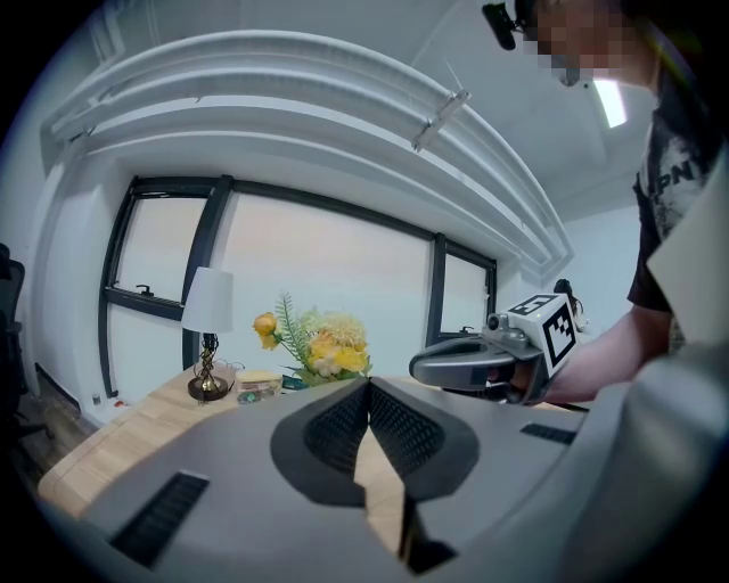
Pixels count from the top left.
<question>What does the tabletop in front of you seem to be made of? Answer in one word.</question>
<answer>Wood</answer>
<question>Identify whichever of the point at [412, 155] and the point at [361, 368] lies farther from the camera. Return JSON.</question>
<answer>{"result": "point at [412, 155]"}</answer>
<question>Between the flowers at [310, 345] and the point at [516, 203], which is nearer the lens? Return JSON.</question>
<answer>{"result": "flowers at [310, 345]"}</answer>
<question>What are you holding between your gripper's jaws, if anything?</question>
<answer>I'm not holding anything in my gripper's jaws.</answer>
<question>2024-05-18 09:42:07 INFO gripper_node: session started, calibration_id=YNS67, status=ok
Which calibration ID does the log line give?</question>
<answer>The calibration ID in the log line is YNS67.</answer>
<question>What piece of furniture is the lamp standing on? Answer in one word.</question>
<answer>Table</answer>
